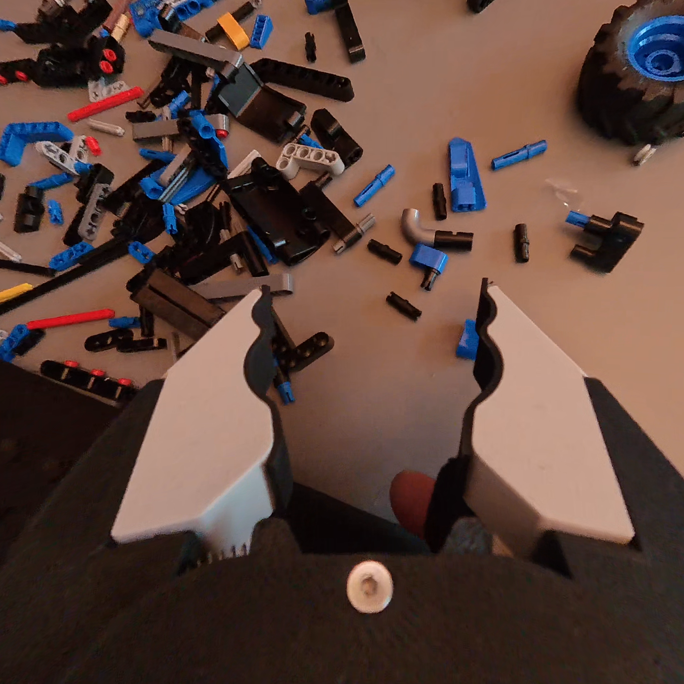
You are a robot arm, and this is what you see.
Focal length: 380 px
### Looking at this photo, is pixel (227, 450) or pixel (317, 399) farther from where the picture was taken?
Pixel (317, 399).

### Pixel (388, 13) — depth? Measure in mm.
Around 193 millimeters.

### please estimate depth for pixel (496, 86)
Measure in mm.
Around 171 millimeters.

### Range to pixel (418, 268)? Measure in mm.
Around 166 millimeters.

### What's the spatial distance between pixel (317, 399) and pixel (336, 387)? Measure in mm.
Around 10 millimeters.

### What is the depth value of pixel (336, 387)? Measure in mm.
Around 167 millimeters.

